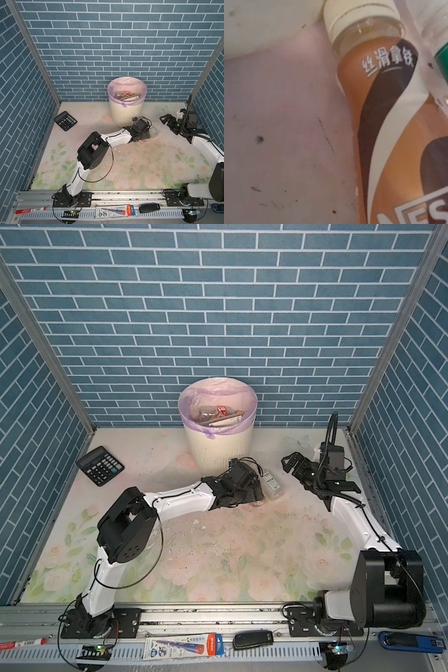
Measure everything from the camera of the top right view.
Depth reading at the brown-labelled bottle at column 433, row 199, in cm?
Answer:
Roughly 8.5 centimetres.
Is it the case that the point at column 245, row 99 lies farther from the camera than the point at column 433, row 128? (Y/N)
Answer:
Y.
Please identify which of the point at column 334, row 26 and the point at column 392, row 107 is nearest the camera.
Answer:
The point at column 392, row 107.
